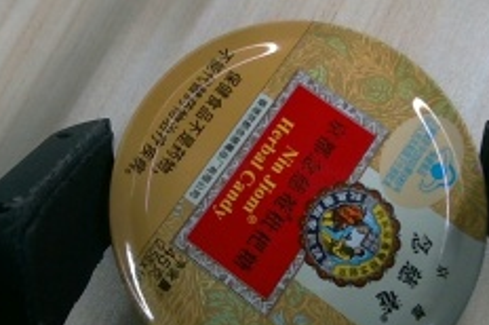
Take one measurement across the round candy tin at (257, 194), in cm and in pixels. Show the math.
True span ≈ 6.4 cm
Opposite edges: (112, 194), (483, 194)
Span in pixels = 483 − 112 = 371 px
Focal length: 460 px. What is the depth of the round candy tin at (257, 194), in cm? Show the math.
Distance from the camera = focal length × true span / span in pixels = 460 × 6.4 / 371 = 7.9 cm
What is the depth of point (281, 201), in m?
0.084
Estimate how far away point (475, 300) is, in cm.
10.4
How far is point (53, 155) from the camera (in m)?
0.076
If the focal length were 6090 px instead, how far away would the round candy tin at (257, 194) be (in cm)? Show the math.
Distance from the camera = focal length × true span / span in pixels = 6090 × 6.4 / 371 = 105.1 cm
